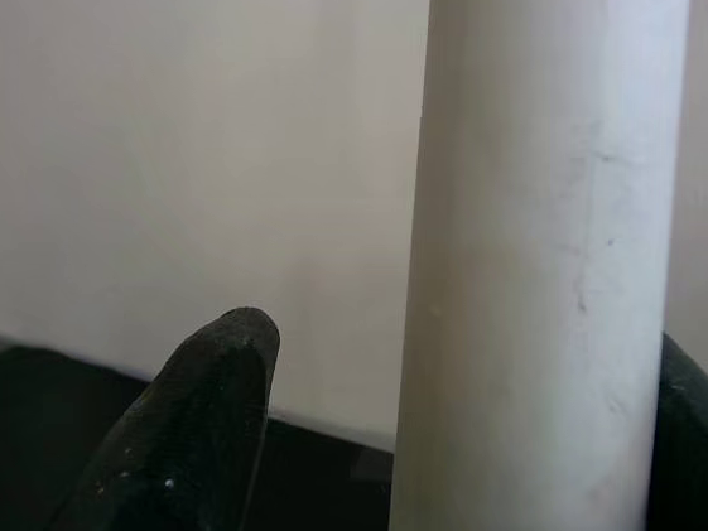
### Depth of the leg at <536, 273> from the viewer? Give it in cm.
5.9 cm

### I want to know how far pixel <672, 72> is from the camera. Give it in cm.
6.2 cm

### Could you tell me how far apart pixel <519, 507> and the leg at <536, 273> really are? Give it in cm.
2.8 cm

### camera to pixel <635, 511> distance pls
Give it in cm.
6.4 cm

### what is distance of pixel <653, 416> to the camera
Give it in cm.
6.6 cm

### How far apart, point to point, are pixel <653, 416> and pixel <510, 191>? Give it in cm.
3.6 cm

